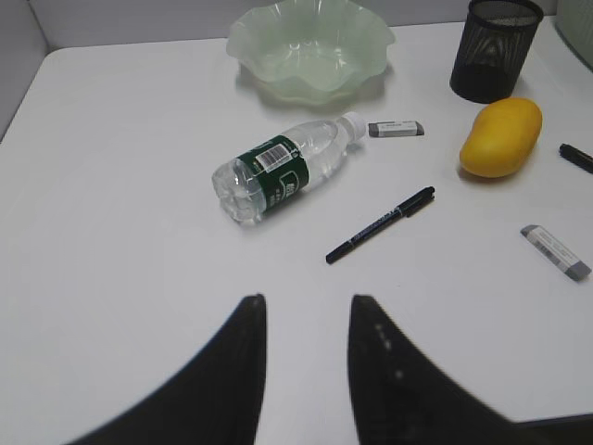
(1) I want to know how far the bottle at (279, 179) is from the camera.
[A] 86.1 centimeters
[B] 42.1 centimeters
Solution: [B]
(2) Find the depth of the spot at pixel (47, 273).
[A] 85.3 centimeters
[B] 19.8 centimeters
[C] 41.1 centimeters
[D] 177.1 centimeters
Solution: [C]
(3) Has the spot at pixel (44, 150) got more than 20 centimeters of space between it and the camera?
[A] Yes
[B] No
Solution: [A]
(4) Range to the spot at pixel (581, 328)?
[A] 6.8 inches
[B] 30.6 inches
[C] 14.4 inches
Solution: [C]
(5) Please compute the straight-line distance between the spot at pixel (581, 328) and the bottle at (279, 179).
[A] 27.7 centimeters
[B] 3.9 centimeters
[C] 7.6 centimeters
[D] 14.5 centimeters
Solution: [A]
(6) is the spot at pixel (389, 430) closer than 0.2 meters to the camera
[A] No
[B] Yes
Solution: [B]
